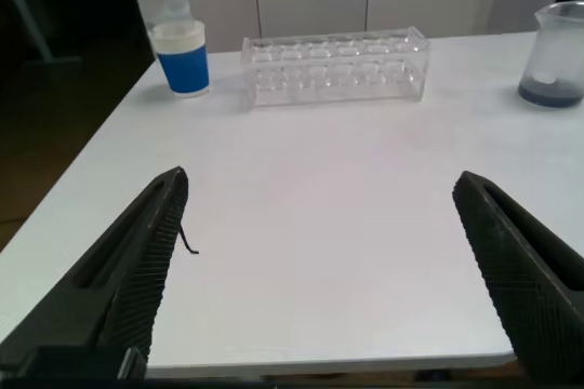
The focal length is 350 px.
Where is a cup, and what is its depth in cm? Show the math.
Pixel: (177, 37)
Endpoints: (159, 61), (206, 56)
Apparent size = √((206 − 159)² + (61 − 56)²) = 47 px
Actual size ≈ 6.4 cm
Distance from the camera = focal length × actual size / apparent size = 350 × 6.4 / 47 = 47.7 cm
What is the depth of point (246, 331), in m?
0.24
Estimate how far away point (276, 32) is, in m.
1.32
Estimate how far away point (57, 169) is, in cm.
178.8
